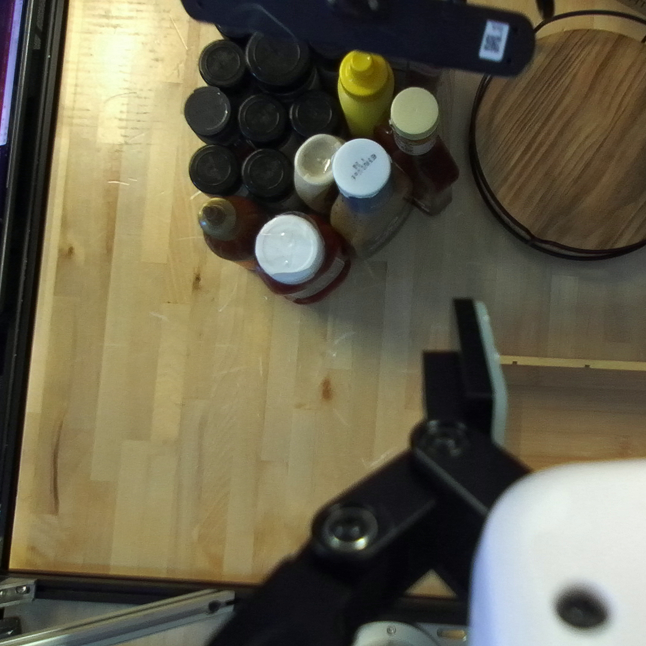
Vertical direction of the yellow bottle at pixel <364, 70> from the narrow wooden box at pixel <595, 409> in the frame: up
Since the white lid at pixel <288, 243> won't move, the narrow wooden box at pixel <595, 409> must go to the left in the image to meet it.
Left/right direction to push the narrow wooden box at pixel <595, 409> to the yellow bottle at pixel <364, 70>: left.
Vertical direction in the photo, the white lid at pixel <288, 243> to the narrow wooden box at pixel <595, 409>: down.
